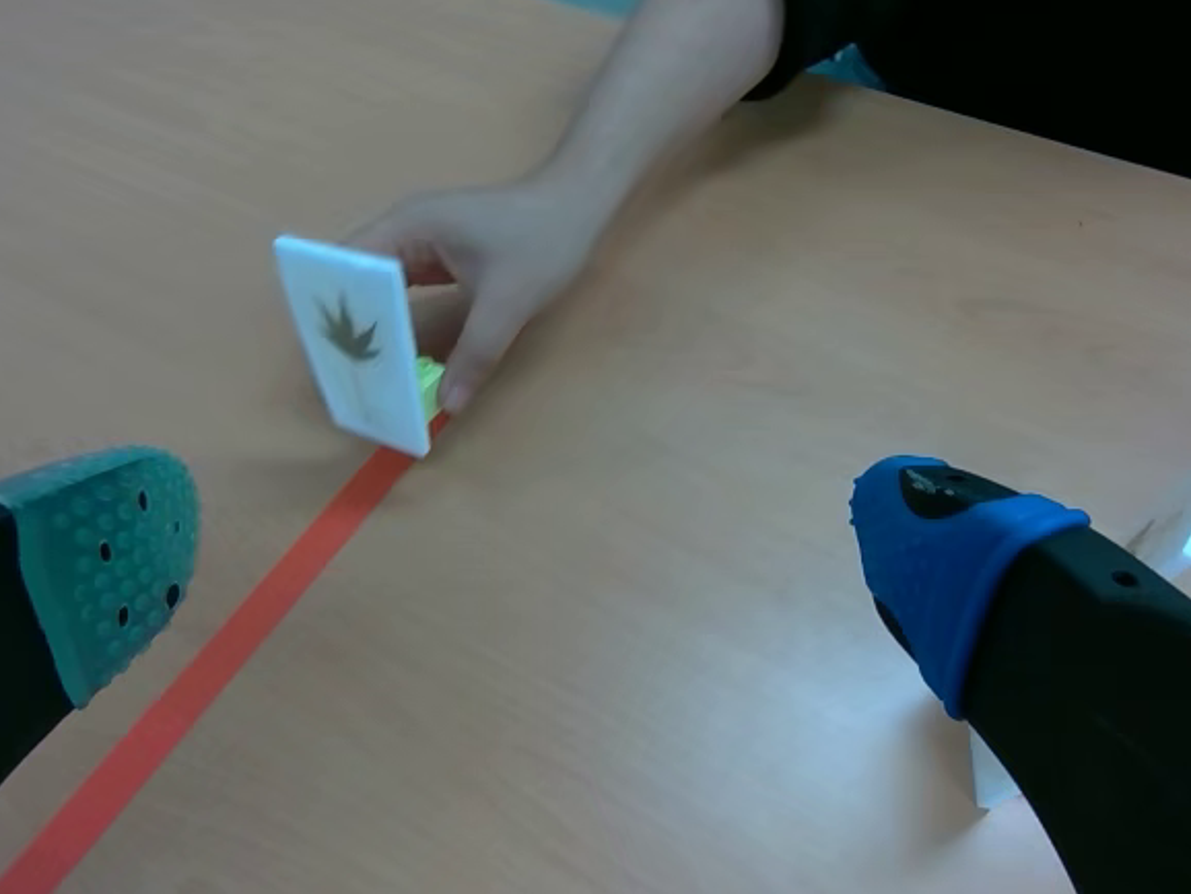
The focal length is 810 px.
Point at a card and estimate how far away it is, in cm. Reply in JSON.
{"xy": [345, 293], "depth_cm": 32.2}
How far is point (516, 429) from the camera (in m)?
0.42
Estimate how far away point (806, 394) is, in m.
0.44
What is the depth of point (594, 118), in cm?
39.2
